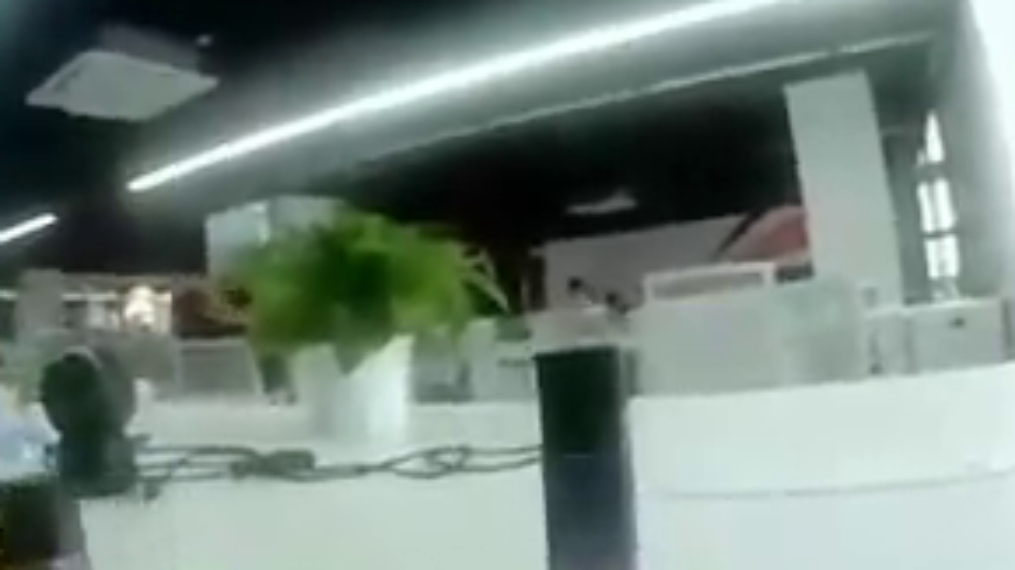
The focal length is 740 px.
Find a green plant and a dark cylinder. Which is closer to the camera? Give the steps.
Green plant: pixel (362, 281), depth ≈ 95.2 cm
Dark cylinder: pixel (579, 379), depth ≈ 23.6 cm
Comparison: 23.6 < 95.2
Closer to the camera: dark cylinder
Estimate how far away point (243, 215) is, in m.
5.12
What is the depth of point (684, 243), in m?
4.88
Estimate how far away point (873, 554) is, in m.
0.30
